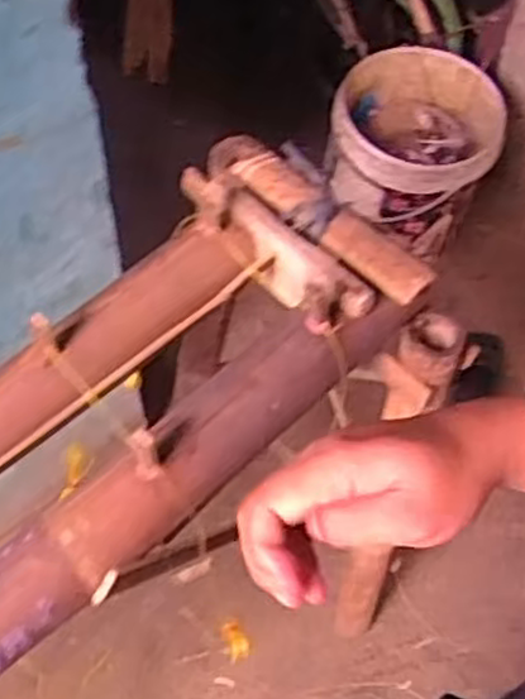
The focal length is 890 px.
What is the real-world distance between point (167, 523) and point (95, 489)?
6.0cm

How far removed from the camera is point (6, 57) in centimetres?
82.0

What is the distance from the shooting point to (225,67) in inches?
86.37

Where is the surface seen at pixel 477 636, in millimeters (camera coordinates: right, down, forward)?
(364, 484, 1525)

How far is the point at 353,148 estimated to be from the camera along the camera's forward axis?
5.323 feet

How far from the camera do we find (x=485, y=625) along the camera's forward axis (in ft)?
5.009

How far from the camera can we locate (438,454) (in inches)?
16.90

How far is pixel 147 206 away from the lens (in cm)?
222.6

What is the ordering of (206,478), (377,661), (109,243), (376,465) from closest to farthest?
(376,465) < (206,478) < (109,243) < (377,661)

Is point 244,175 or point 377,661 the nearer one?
point 244,175

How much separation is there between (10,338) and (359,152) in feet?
2.559

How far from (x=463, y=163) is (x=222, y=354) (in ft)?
1.909

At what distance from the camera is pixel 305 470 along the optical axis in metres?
0.425

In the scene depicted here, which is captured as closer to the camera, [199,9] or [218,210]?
[218,210]

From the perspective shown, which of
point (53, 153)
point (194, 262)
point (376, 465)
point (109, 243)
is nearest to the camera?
point (376, 465)

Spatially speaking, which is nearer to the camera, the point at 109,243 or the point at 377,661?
the point at 109,243

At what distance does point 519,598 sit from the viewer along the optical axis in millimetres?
1534

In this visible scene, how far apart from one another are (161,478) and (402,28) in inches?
59.35

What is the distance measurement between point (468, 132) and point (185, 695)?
45.18 inches

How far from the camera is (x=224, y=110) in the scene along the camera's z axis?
225.7cm

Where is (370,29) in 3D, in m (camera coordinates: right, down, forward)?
(0.234, -0.696, 1.917)

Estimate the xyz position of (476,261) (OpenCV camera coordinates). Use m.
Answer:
(0.459, -0.191, 1.905)

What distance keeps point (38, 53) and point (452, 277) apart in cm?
120.7
